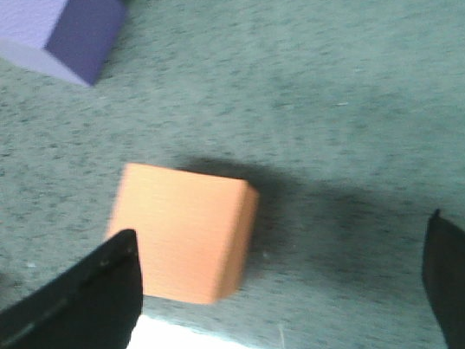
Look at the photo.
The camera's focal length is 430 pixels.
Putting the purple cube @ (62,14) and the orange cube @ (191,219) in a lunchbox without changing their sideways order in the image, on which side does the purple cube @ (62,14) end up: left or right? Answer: left
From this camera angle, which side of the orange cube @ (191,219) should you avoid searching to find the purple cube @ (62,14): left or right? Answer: right
